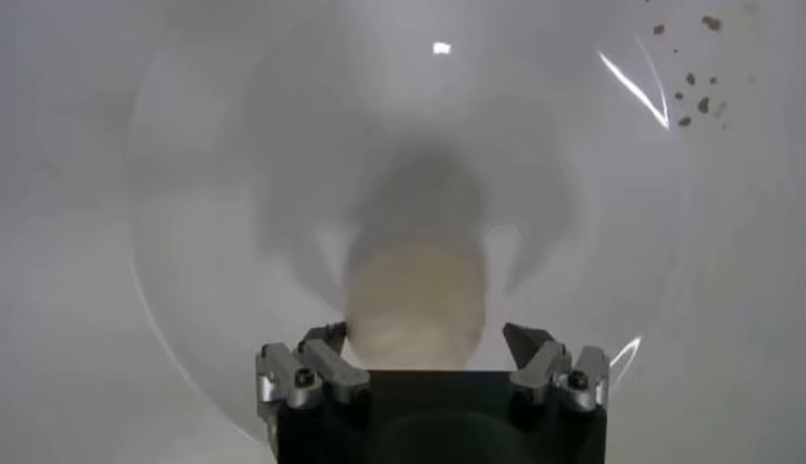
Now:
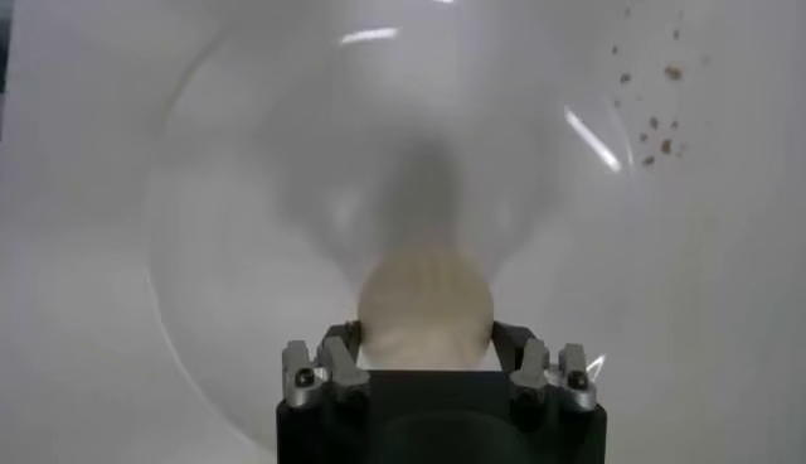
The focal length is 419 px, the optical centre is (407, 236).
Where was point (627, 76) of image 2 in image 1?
[661, 27]
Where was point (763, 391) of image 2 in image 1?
out of view
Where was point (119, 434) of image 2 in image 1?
[103, 431]
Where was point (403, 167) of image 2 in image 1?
[415, 129]
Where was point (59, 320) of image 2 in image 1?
[31, 306]
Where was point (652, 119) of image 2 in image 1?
[689, 74]
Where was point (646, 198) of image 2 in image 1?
[682, 163]
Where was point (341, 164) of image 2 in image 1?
[346, 126]
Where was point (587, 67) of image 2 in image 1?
[617, 17]
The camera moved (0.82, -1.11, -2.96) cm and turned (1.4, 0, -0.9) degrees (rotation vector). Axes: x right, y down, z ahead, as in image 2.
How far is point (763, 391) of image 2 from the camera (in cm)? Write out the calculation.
Same point in image 1: out of view, so can't triangulate
Estimated depth ≈ 33.3 cm
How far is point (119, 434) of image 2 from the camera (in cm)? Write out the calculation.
Same point in image 1: (103, 431)
Lens distortion: small
Without the rotation = (103, 431) rotated by (-1.4, 0, 0.9) degrees = (96, 439)
Shift in x = 96 − 119 = -23 px
Pixels from centre = 96 − 407 = -311 px
Depth = (focal length × move right − pixels from centre × move ahead) / shift = (419 × 0.82 − (-311) × (-2.96)) / (-23) = (343.58 − 920.56) / (-23) = -576.98 / (-23) = 25.1 cm
